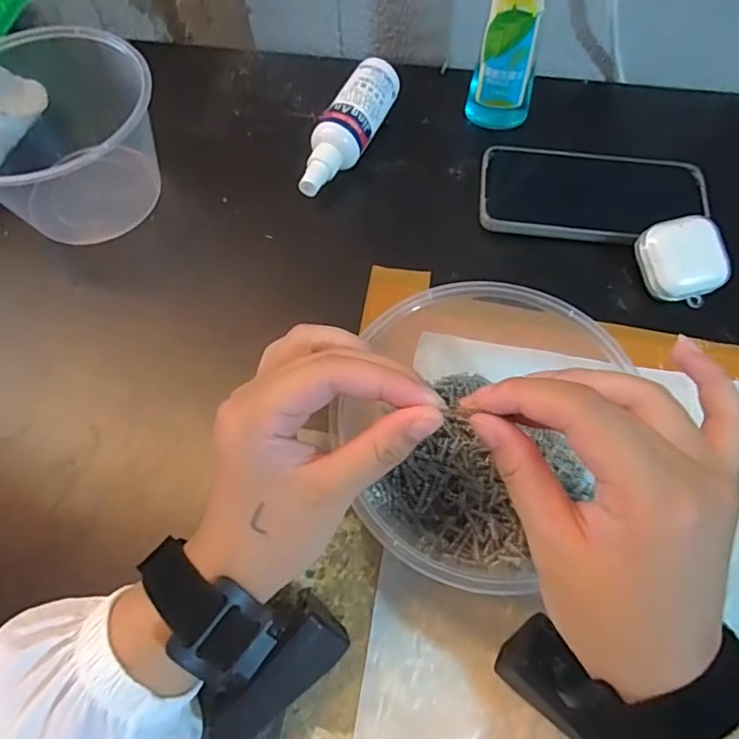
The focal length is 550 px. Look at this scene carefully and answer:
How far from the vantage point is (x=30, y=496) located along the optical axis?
325 millimetres

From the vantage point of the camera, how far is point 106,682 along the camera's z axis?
220mm

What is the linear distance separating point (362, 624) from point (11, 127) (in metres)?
0.438

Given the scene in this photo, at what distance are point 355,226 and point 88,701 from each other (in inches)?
12.77

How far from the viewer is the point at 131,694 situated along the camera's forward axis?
0.222 m

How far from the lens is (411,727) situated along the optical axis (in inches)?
10.57

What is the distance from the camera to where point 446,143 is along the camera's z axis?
0.449m

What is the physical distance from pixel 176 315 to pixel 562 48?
383mm

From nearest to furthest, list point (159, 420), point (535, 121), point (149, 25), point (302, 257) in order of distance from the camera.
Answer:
point (159, 420) → point (302, 257) → point (535, 121) → point (149, 25)

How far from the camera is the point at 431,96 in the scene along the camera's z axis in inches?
18.71

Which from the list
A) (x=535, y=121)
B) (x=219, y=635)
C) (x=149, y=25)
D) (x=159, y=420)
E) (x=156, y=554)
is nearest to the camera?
(x=219, y=635)

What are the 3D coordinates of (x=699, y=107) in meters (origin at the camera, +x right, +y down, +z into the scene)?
(0.278, -0.221, 0.460)

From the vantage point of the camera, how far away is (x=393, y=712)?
272 mm

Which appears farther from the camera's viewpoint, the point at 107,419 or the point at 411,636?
the point at 107,419

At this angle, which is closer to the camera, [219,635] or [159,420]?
[219,635]

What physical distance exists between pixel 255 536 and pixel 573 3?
460 millimetres

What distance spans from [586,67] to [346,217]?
25.7cm

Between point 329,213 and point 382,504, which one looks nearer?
point 382,504

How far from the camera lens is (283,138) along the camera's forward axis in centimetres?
45.2

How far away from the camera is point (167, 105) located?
473mm

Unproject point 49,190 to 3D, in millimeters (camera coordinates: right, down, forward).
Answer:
(-255, -142, 434)

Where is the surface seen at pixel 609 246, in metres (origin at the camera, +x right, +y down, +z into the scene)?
(0.171, -0.087, 0.388)

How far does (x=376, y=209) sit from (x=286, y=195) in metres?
0.071
